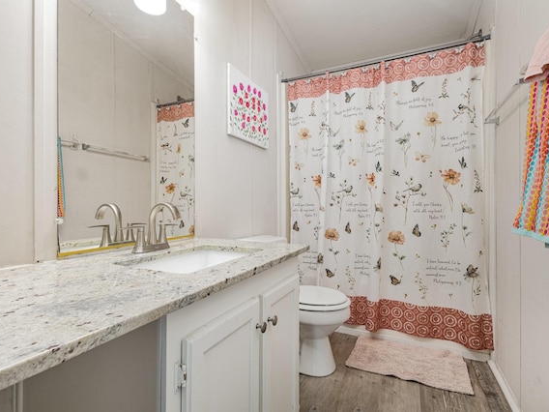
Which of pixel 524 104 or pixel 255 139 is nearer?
pixel 524 104

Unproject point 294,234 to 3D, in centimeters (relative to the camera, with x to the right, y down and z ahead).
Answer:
(16, 24, 252)

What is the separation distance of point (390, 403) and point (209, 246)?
1.23 metres

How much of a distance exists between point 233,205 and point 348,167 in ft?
3.29

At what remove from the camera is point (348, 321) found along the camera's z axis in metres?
2.33

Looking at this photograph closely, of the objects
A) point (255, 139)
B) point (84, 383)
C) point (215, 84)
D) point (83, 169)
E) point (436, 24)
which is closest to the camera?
point (84, 383)

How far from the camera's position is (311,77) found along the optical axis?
248 cm

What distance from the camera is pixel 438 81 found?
2.09 m

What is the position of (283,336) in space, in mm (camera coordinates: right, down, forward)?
(33, 493, 1137)

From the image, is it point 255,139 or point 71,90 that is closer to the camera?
point 71,90

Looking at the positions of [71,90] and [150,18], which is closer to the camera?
[71,90]

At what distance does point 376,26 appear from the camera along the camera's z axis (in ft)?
8.30

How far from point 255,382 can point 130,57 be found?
1270mm

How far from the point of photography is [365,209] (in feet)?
7.48

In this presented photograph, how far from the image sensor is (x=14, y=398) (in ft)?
2.25

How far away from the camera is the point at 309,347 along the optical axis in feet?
6.06

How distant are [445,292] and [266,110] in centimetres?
179

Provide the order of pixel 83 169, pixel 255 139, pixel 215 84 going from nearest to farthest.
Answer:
pixel 83 169
pixel 215 84
pixel 255 139

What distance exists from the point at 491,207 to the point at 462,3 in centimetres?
153

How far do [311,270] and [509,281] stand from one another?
124 centimetres

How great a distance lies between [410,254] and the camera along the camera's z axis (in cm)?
215

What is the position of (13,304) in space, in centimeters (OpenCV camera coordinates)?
(-48, 18, 53)

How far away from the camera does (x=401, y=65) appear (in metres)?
2.19
